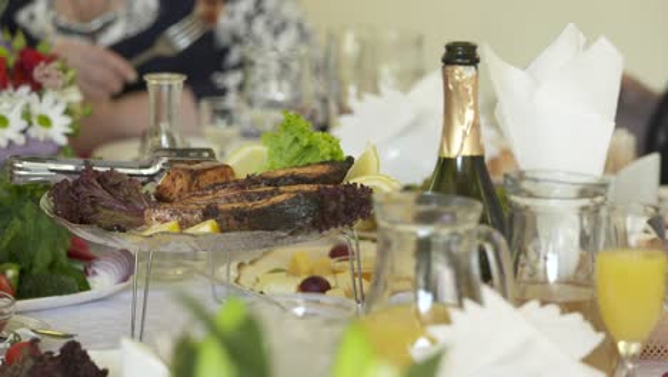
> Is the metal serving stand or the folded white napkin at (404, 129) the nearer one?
the metal serving stand
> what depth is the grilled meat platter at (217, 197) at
205 cm
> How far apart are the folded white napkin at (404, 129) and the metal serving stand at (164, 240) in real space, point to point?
83 cm
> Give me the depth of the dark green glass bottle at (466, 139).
198 cm
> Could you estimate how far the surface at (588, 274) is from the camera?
181 cm
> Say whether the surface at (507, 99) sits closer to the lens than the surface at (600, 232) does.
no
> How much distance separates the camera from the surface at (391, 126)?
271 cm
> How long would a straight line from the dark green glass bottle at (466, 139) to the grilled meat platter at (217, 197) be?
27 cm
